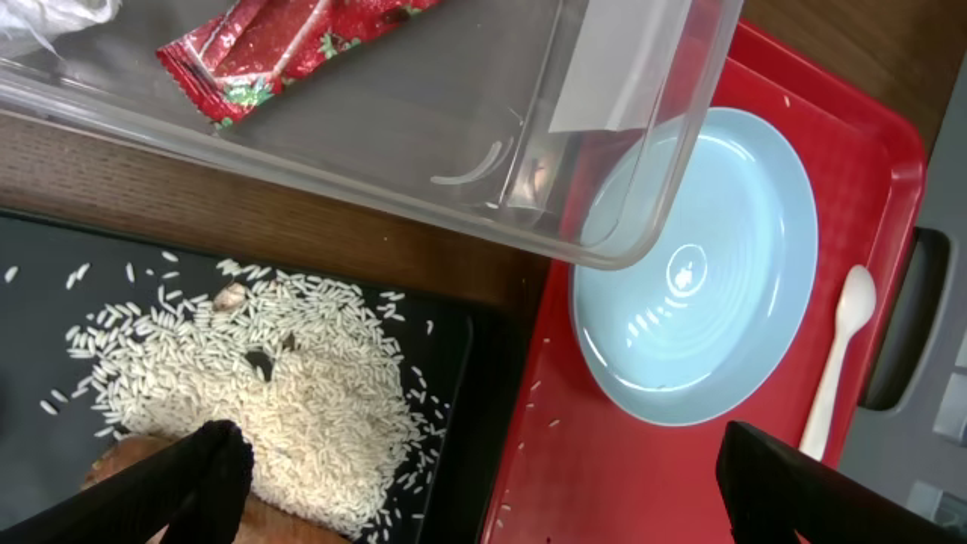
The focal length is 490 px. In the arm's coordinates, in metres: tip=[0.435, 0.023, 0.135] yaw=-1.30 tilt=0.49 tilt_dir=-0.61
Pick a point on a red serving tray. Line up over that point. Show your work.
Red serving tray: pixel (606, 481)
Spot straight below the gripper: (365, 303)
Error right in the image ≈ 0.144 m
Error up in the image ≈ -0.126 m
Image right, in the arm's axes = (cos(yaw), sin(yaw)) = (cos(-1.30), sin(-1.30)) = (0.267, -0.964)
Image up, in the arm's axes = (-sin(yaw), cos(yaw)) = (0.964, 0.267)
Move = error right * image right + error up * image up = 0.144 * (0.267, -0.964) + (-0.126) * (0.964, 0.267) = (-0.083, -0.172) m
New position = tip + move = (0.435, 0.023) + (-0.083, -0.172) = (0.352, -0.149) m
Distance to move = sqrt((-0.083)^2 + (-0.172)^2) = 0.191 m
Lined up already (within 0.02 m)? 0.191 >= 0.02, so no
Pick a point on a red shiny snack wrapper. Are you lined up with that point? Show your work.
Red shiny snack wrapper: pixel (263, 44)
Spot straight below the gripper: (365, 303)
Error right in the image ≈ -0.038 m
Error up in the image ≈ 0.104 m
Image right, in the arm's axes = (cos(yaw), sin(yaw)) = (cos(-1.30), sin(-1.30)) = (0.267, -0.964)
Image up, in the arm's axes = (-sin(yaw), cos(yaw)) = (0.964, 0.267)
Move = error right * image right + error up * image up = -0.038 * (0.267, -0.964) + 0.104 * (0.964, 0.267) = (0.090, 0.064) m
New position = tip + move = (0.435, 0.023) + (0.090, 0.064) = (0.525, 0.087) m
Distance to move = sqrt(0.090^2 + 0.064^2) = 0.110 m
Lined up (within 0.02 m)? 0.110 >= 0.02, so no
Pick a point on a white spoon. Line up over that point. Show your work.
White spoon: pixel (857, 299)
Spot straight below the gripper: (365, 303)
Error right in the image ≈ 0.360 m
Error up in the image ≈ -0.025 m
Image right, in the arm's axes = (cos(yaw), sin(yaw)) = (cos(-1.30), sin(-1.30)) = (0.267, -0.964)
Image up, in the arm's axes = (-sin(yaw), cos(yaw)) = (0.964, 0.267)
Move = error right * image right + error up * image up = 0.360 * (0.267, -0.964) + (-0.025) * (0.964, 0.267) = (0.072, -0.354) m
New position = tip + move = (0.435, 0.023) + (0.072, -0.354) = (0.507, -0.331) m
Distance to move = sqrt(0.072^2 + (-0.354)^2) = 0.361 m
Lined up already (within 0.02 m)? 0.361 >= 0.02, so no
